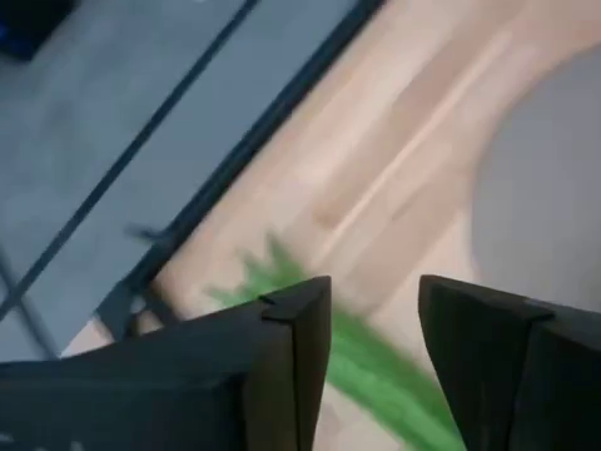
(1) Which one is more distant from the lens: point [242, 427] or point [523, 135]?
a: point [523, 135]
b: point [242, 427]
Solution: a
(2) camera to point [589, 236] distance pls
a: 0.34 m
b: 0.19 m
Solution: a
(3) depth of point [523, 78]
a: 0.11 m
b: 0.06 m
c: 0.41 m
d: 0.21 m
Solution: c
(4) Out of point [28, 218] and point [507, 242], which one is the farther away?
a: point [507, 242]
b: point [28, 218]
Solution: b
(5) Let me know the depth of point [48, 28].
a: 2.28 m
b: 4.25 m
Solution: a
